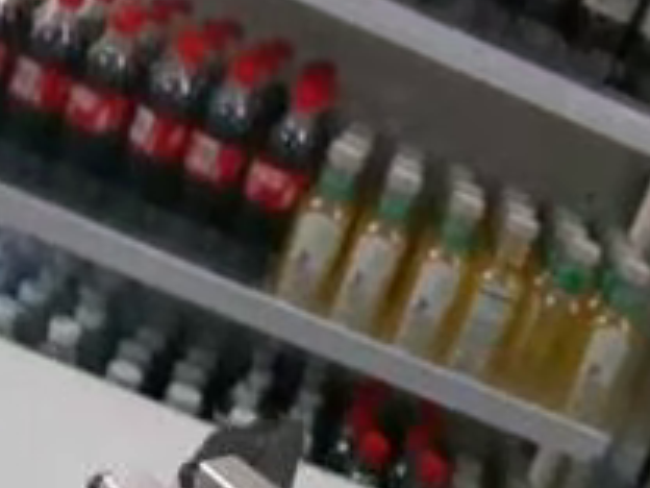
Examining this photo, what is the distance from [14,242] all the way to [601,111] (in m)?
0.786

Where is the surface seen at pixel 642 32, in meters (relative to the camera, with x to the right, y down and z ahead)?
(0.375, -0.249, 1.173)

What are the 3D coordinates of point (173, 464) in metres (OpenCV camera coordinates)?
(-0.082, 0.123, 0.601)

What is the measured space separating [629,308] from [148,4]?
704 millimetres

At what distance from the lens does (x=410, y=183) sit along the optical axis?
118.2 centimetres

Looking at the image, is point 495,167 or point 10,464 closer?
point 10,464

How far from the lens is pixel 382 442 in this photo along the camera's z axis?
4.007 ft

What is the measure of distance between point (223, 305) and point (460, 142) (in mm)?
467

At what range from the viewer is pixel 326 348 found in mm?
1182

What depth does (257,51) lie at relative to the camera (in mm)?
1302

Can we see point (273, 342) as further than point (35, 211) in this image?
Yes

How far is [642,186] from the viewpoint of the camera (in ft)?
4.839

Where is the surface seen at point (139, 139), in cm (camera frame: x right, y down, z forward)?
(-20.4, -11.9, 118.7)

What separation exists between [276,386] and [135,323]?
0.199 m

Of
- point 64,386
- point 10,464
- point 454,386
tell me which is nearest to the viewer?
point 10,464

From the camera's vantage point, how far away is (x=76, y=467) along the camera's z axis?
0.559 metres

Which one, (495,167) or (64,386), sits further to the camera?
(495,167)

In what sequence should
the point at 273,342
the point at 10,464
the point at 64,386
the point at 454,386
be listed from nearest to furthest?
1. the point at 10,464
2. the point at 64,386
3. the point at 454,386
4. the point at 273,342

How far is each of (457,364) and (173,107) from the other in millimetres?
438

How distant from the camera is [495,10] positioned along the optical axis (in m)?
1.194

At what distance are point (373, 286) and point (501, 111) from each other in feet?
1.325

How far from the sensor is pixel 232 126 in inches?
46.43

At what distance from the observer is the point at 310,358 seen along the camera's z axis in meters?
1.408
